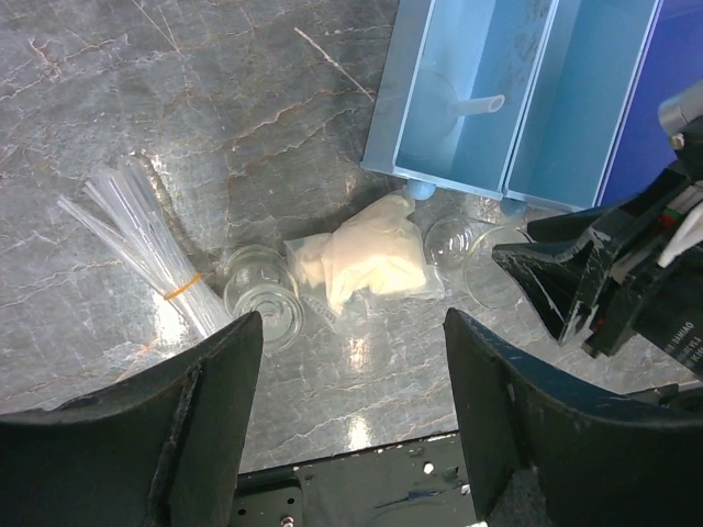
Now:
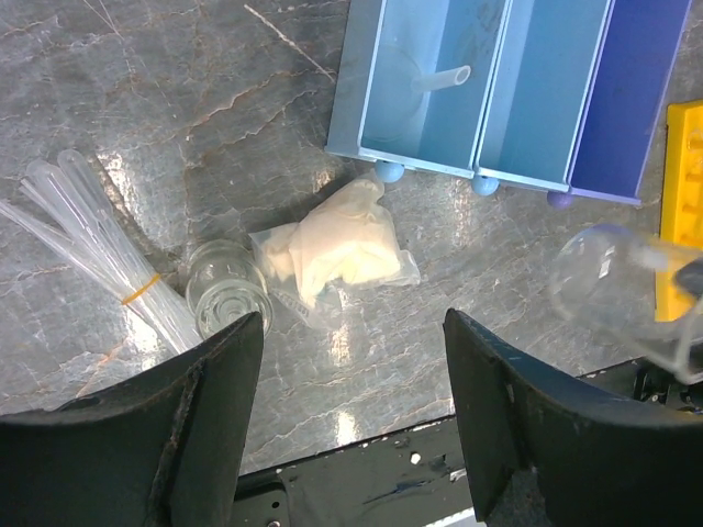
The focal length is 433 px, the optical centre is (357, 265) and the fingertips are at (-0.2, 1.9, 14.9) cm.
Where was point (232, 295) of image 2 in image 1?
[267, 299]
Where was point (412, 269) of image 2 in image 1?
[437, 284]
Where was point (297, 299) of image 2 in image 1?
[325, 305]
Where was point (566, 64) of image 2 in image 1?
[600, 94]
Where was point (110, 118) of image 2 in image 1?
[165, 127]
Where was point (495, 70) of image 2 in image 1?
[529, 98]
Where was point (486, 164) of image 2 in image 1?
[515, 187]
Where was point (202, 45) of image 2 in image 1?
[253, 64]
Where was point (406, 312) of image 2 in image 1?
[429, 324]
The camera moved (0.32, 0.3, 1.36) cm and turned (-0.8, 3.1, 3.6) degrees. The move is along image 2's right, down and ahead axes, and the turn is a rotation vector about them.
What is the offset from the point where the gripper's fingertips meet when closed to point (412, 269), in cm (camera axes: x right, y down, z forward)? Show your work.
Same point in image 1: (437, 284)
Lens distortion: small
With the camera's turn undone = (437, 284) rotated by (0.8, -3.1, -3.6) degrees = (414, 274)
Parallax in y = 274 - 269 = 5 px, too small to triangulate
Depth by eye ≈ 31.6 cm
Right of the camera = (x - centre x) · depth / focal length = (412 - 357) · 31.6 / 433 = 4.0 cm
Down from the camera = (y - centre y) · depth / focal length = (269 - 265) · 31.6 / 433 = 0.3 cm
Offset = (right, down, depth) - fingertips = (4.0, 0.3, 31.6) - (-0.2, 1.9, 14.9) = (4.2, -1.6, 16.7) cm
Would the fingertips close on that exact spot? no
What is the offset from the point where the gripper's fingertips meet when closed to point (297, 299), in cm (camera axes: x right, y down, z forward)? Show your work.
Same point in image 1: (325, 305)
Lens distortion: small
With the camera's turn undone = (325, 305) rotated by (0.8, -3.1, -3.6) degrees = (304, 302)
Parallax in x = 304 - 297 = 7 px, too small to triangulate
Depth by eye ≈ 28.5 cm
Right of the camera = (x - centre x) · depth / focal length = (297 - 357) · 28.5 / 433 = -3.9 cm
Down from the camera = (y - centre y) · depth / focal length = (299 - 265) · 28.5 / 433 = 2.2 cm
Offset = (right, down, depth) - fingertips = (-3.9, 2.2, 28.5) - (-0.2, 1.9, 14.9) = (-3.7, 0.3, 13.6) cm
Would the fingertips close on that exact spot? no
